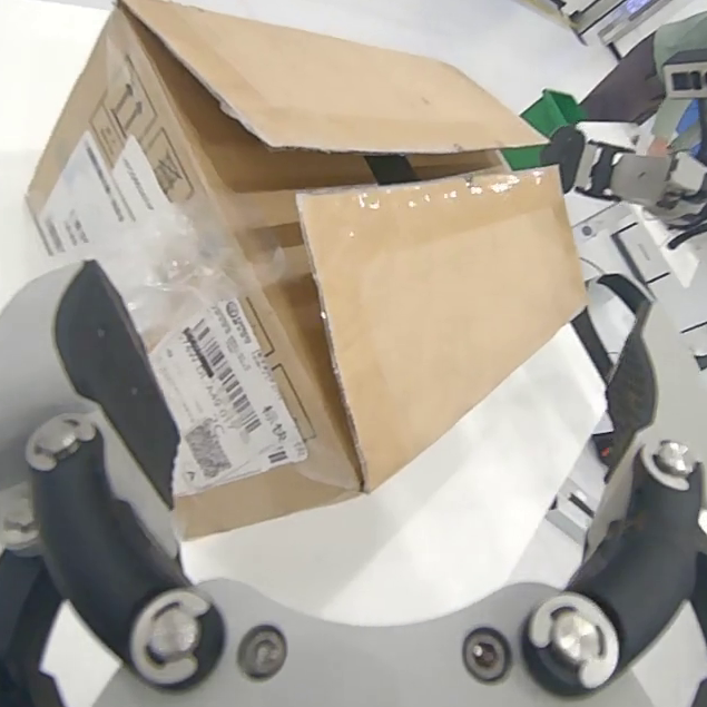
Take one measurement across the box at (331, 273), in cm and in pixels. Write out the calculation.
Physical size ≈ 22.8 cm
Edge pixels: (210, 12), (416, 455)
Size in the image = √((416 - 210)² + (455 - 12)²) = 489 px
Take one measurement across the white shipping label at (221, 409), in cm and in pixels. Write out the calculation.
Physical size ≈ 7.5 cm
Edge pixels: (194, 321), (242, 477)
Size in the image = √((242 - 194)² + (477 - 321)²) = 163 px
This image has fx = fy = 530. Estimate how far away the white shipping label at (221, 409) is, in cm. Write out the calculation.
Depth = focal length × physical size / size in the image = 530 × 7.5 / 163 = 24.4 cm
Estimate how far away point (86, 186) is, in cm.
27.1
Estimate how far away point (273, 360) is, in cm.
20.9
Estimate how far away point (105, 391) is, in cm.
8.7
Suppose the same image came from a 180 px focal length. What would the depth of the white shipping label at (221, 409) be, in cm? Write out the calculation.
Depth = focal length × physical size / size in the image = 180 × 7.5 / 163 = 8.3 cm
